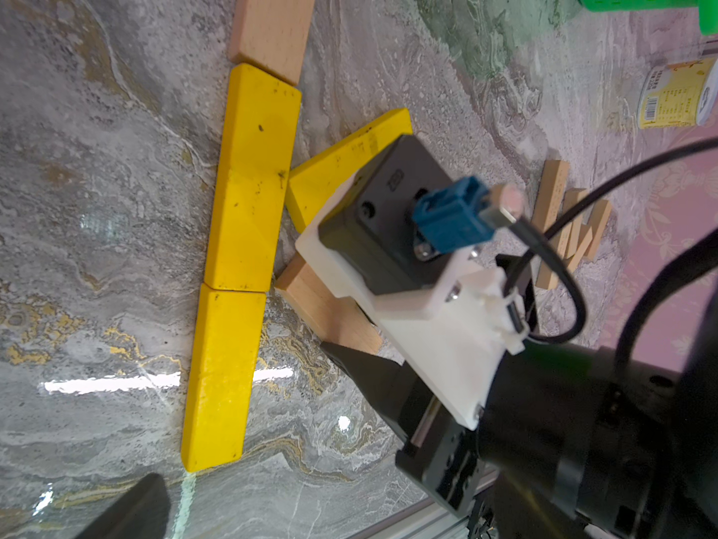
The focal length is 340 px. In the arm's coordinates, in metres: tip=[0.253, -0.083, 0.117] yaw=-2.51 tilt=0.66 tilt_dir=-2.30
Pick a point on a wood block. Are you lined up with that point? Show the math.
Wood block: pixel (271, 37)
Spot straight below the gripper: (217, 352)
Error right in the picture ≈ 0.038 m
Error up in the picture ≈ 0.128 m
Picture right, in the arm's axes = (cos(yaw), sin(yaw)) = (cos(-2.51), sin(-2.51)) = (-0.807, -0.590)
Picture up, in the arm's axes = (-sin(yaw), cos(yaw)) = (0.590, -0.807)
Move = error right * picture right + error up * picture up = 0.038 * (-0.807, -0.590) + 0.128 * (0.590, -0.807) = (0.045, -0.126) m
Goal = tip + move = (0.253, -0.083) + (0.045, -0.126) = (0.298, -0.209) m
Length of the move = sqrt(0.045^2 + (-0.126)^2) = 0.134 m
Lined up (within 0.02 m)? 0.134 >= 0.02, so no
